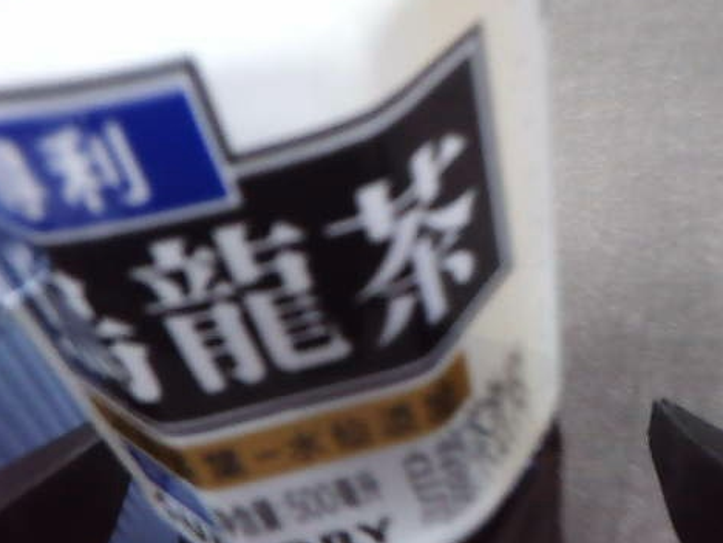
For alignment with the bottle, would you move the gripper left or right?
=> Left
In the wrist camera image, does the gripper need to move up or down to point straight at the bottle?
=> Up
i need the depth for the bottle
Measure in centimeters.
=> ~5.0 centimeters
